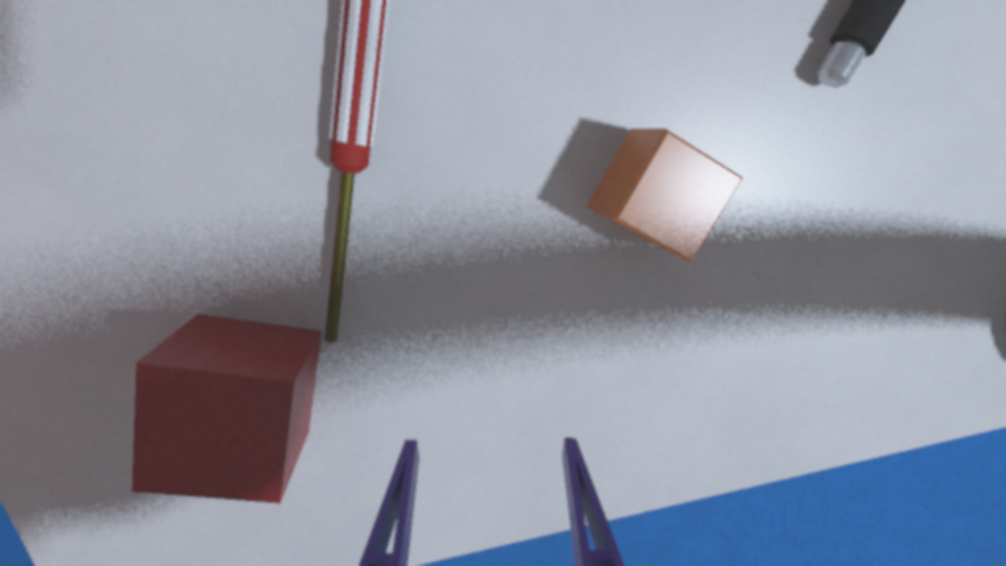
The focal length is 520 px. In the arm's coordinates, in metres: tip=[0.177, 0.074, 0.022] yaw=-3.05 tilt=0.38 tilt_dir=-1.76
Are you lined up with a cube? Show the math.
Cube: at (664, 191)
Where the gripper would land: (466, 325)
Error right in the image ≈ 0.062 m
Error up in the image ≈ 0.056 m
Image right, in the arm's axes = (cos(yaw), sin(yaw)) = (cos(-3.05), sin(-3.05)) = (-0.996, -0.091)
Image up, in the arm's axes = (-sin(yaw), cos(yaw)) = (0.091, -0.996)
Move = error right × image right + error up × image up = 0.062 × (-0.996, -0.091) + 0.056 × (0.091, -0.996) = (-0.057, -0.061) m
Goal = tip + move = (0.177, 0.074) + (-0.057, -0.061) = (0.120, 0.013) m
Length of the move = √((-0.057)² + (-0.061)²) = 0.083 m
Lined up (within 0.02 m)? 0.083 ≥ 0.02, so no
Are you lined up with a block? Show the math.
Block: at (223, 409)
Where the gripper would land: (466, 325)
Error right in the image ≈ -0.077 m
Error up in the image ≈ -0.007 m
Image right, in the arm's axes = (cos(yaw), sin(yaw)) = (cos(-3.05), sin(-3.05)) = (-0.996, -0.091)
Image up, in the arm's axes = (-sin(yaw), cos(yaw)) = (0.091, -0.996)
Move = error right × image right + error up × image up = -0.077 × (-0.996, -0.091) + (-0.007) × (0.091, -0.996) = (0.076, 0.014) m
Goal = tip + move = (0.177, 0.074) + (0.076, 0.014) = (0.253, 0.088) m
Length of the move = √(0.076² + 0.014²) = 0.077 m
Lined up (within 0.02 m)? 0.077 ≥ 0.02, so no
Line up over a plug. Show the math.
Plug: at (857, 38)
Where the gripper would land: (466, 325)
Error right in the image ≈ 0.137 m
Error up in the image ≈ 0.105 m
Image right, in the arm's axes = (cos(yaw), sin(yaw)) = (cos(-3.05), sin(-3.05)) = (-0.996, -0.091)
Image up, in the arm's axes = (-sin(yaw), cos(yaw)) = (0.091, -0.996)
Move = error right × image right + error up × image up = 0.137 × (-0.996, -0.091) + 0.105 × (0.091, -0.996) = (-0.127, -0.117) m
Goal = tip + move = (0.177, 0.074) + (-0.127, -0.117) = (0.050, -0.043) m
Length of the move = √((-0.127)² + (-0.117)²) = 0.173 m
Lined up to begin with (within 0.02 m)? 0.173 ≥ 0.02, so no
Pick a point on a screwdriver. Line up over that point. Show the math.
Screwdriver: at (352, 123)
Where the gripper would land: (466, 325)
Error right in the image ≈ -0.036 m
Error up in the image ≈ 0.077 m
Image right, in the arm's axes = (cos(yaw), sin(yaw)) = (cos(-3.05), sin(-3.05)) = (-0.996, -0.091)
Image up, in the arm's axes = (-sin(yaw), cos(yaw)) = (0.091, -0.996)
Move = error right × image right + error up × image up = -0.036 × (-0.996, -0.091) + 0.077 × (0.091, -0.996) = (0.043, -0.073) m
Goal = tip + move = (0.177, 0.074) + (0.043, -0.073) = (0.220, 0.001) m
Length of the move = √(0.043² + (-0.073)²) = 0.085 m
Lined up to begin with (within 0.02 m)? 0.085 ≥ 0.02, so no
